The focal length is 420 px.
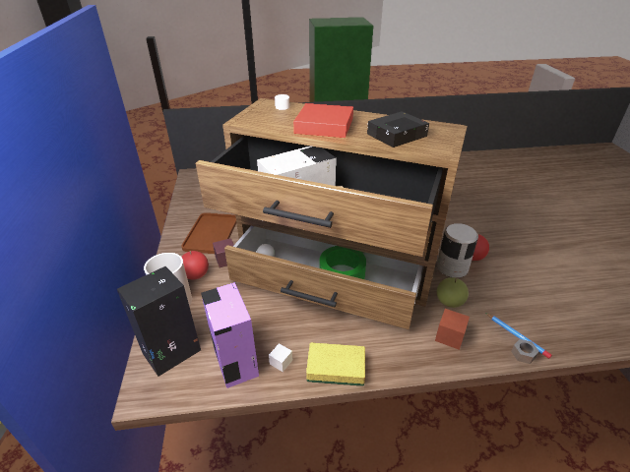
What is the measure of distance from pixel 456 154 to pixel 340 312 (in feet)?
1.312

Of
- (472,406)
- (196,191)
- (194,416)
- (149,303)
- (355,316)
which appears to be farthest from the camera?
(472,406)

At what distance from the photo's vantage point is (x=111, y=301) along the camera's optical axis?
1066 mm

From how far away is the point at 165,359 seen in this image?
2.503ft

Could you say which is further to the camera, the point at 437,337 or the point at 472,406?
the point at 472,406

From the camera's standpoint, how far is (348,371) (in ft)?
2.447

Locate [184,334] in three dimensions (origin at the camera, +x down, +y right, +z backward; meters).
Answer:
(0.182, -0.240, -0.767)

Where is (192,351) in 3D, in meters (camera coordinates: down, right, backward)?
(0.222, -0.235, -0.802)

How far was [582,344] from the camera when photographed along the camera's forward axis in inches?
32.56

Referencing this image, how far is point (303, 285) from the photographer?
87.6 centimetres

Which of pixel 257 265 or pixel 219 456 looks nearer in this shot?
pixel 257 265

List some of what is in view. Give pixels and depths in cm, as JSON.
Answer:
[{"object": "box", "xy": [231, 333], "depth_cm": 67.7}, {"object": "can", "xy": [457, 250], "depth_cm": 93.0}, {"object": "cube", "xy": [452, 328], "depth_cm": 79.8}]

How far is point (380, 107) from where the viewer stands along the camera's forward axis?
1376mm

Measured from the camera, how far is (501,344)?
2.715ft

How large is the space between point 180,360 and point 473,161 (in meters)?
1.156

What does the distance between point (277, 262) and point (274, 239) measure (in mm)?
210

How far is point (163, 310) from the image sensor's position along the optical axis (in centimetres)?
70.6

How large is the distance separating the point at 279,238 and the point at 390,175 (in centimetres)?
37.2
